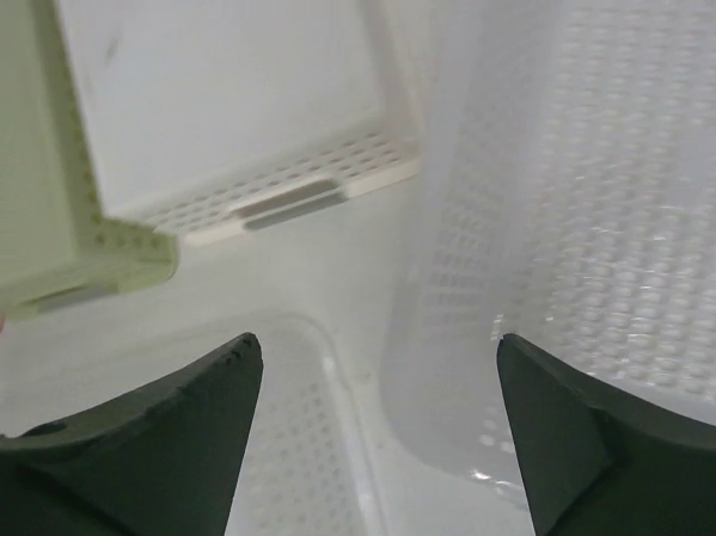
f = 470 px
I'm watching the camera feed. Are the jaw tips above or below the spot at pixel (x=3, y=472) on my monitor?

Above.

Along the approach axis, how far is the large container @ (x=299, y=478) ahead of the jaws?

1.2in.

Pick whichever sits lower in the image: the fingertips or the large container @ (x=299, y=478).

The large container @ (x=299, y=478).

